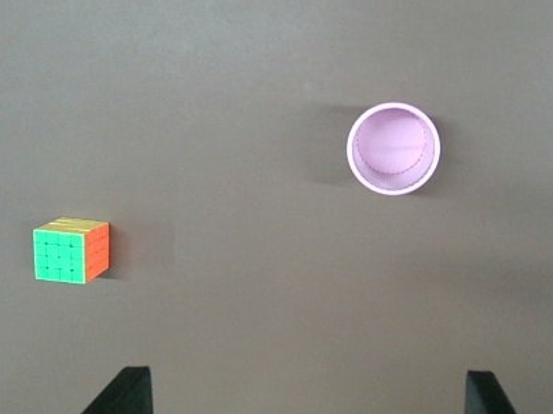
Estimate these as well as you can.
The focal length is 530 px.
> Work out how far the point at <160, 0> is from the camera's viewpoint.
Roughly 61.5cm.
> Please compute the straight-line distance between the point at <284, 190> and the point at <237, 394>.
~27.6cm
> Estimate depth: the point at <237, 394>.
It's about 70.2cm away.
